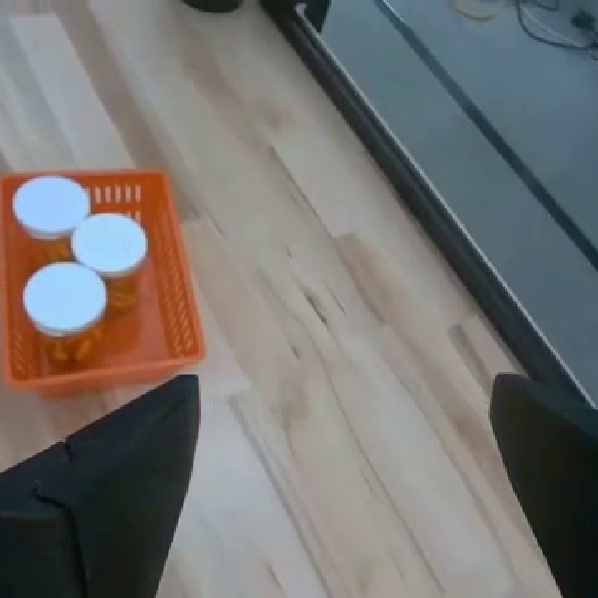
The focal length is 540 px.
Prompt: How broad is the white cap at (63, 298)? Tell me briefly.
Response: Somewhere near 1.7 inches.

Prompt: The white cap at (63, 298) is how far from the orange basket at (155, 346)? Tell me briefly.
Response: Straight line: 3.4 inches.

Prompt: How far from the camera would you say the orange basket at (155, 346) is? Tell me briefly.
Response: Roughly 15.0 inches from the viewpoint.

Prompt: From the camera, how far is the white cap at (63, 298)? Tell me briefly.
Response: Roughly 12.2 inches.

